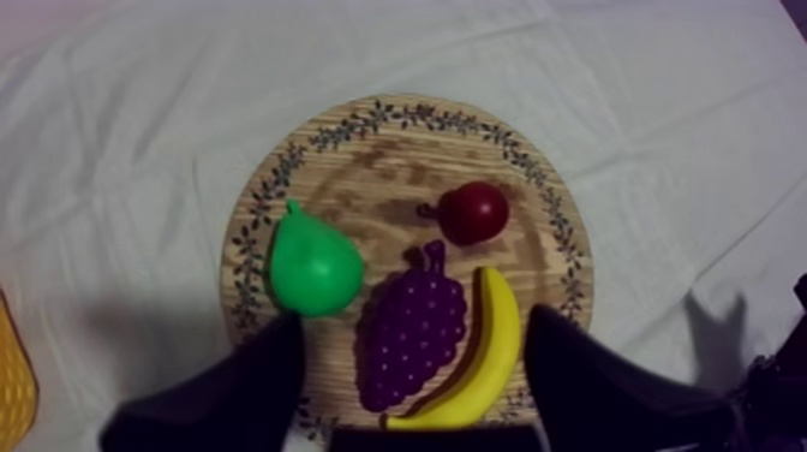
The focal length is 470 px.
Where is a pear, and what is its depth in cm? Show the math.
Position in the image: (312, 265)
Endpoints: (273, 243), (352, 300)
Span in pixels = √((352 − 273)² + (300 − 243)²) = 97 px
Physical span ≈ 7.1 cm
Distance from the camera = focal length × physical span ÷ span in pixels = 470 × 7.1 ÷ 97 = 34.4 cm
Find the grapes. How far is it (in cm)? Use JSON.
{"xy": [413, 338], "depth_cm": 32.9}
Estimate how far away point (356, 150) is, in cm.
39.6
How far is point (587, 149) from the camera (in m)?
0.457
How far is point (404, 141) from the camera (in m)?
0.407
